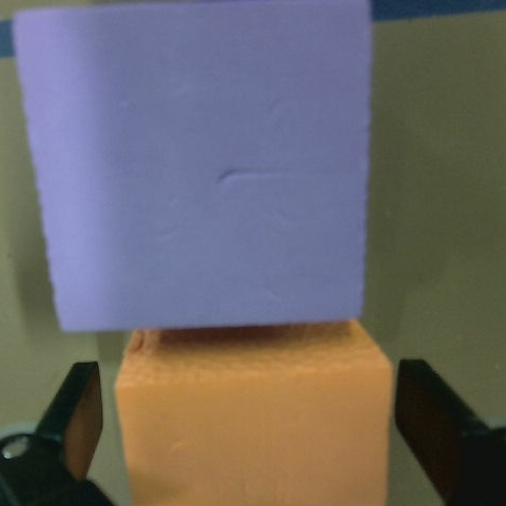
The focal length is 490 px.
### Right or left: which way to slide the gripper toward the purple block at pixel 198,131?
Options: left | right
left

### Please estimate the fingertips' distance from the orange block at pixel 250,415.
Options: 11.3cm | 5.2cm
5.2cm

